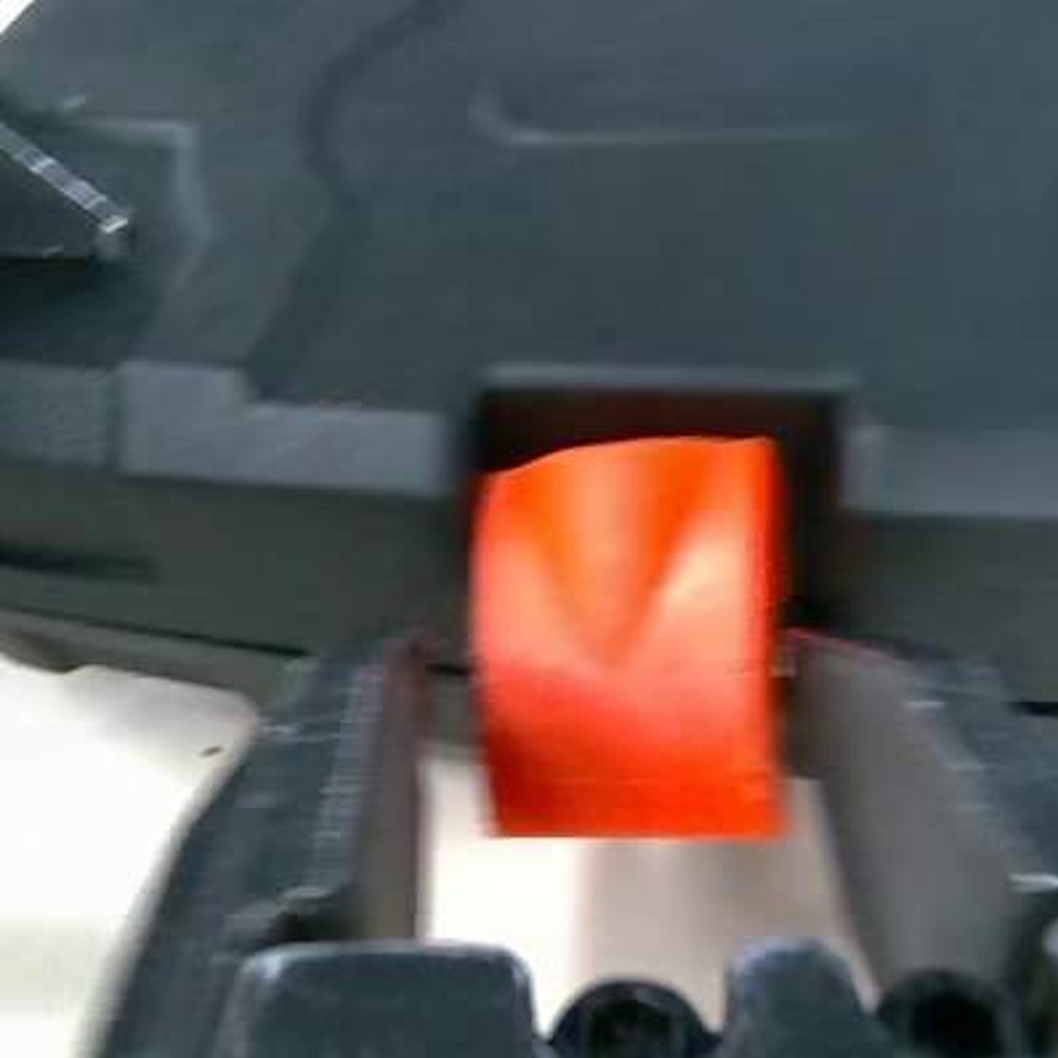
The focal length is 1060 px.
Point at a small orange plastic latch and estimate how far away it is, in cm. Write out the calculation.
Position in the image: (626, 572)
Endpoints: (628, 442), (628, 833)
Size in the image = 833 - 442 = 391 px
Actual size ≈ 3.6 cm
Distance from the camera = focal length * actual size / size in the image = 1060 * 3.6 / 391 = 9.8 cm
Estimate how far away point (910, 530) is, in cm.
9.4
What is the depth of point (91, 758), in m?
0.159
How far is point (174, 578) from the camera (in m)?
0.121
